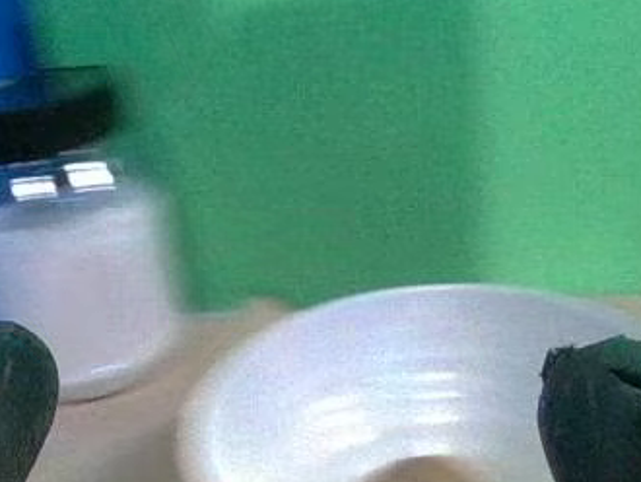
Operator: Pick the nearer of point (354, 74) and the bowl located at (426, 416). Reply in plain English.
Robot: Between point (354, 74) and the bowl located at (426, 416), the one more in the foreground is the bowl located at (426, 416).
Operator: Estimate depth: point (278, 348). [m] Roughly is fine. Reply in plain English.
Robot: The camera is separated from point (278, 348) by 0.31 metres.
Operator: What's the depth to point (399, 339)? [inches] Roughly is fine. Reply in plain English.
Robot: Looking through the camera, point (399, 339) is about 13 inches away.
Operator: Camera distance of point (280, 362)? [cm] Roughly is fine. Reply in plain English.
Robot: The estimated depth of point (280, 362) from the camera is 31 centimetres.
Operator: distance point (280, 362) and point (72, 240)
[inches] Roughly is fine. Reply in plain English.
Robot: Between point (280, 362) and point (72, 240), the distance is 5 inches.
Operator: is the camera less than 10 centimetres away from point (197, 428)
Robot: nope
